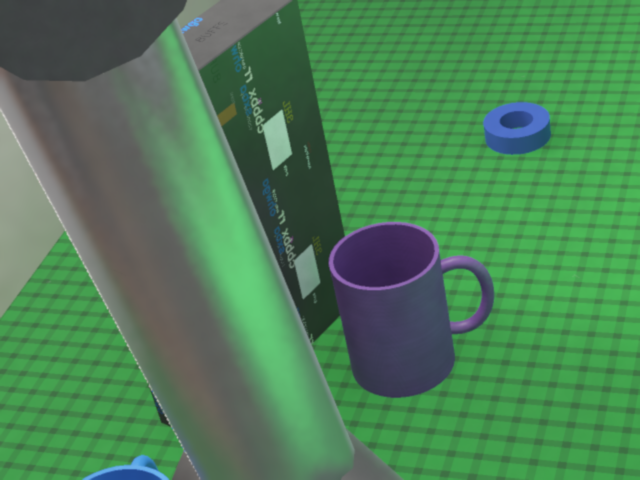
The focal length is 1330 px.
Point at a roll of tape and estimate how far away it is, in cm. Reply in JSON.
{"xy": [521, 137], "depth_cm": 123.9}
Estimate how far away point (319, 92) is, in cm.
140.9
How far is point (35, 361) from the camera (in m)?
1.126
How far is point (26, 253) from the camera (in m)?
1.623
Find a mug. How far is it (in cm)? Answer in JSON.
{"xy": [404, 315], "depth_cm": 96.7}
